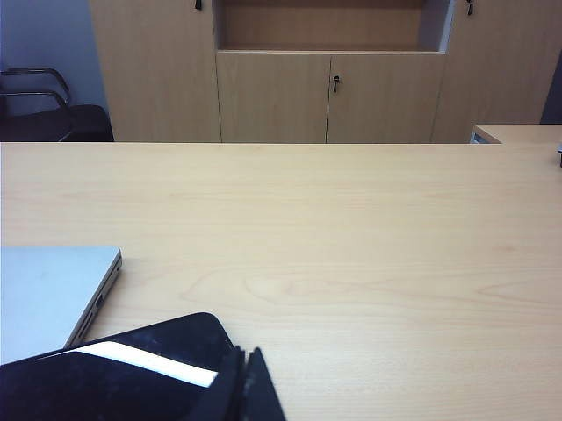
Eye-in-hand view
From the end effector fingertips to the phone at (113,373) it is 19.2 centimeters.
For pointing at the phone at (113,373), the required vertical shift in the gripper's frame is down.
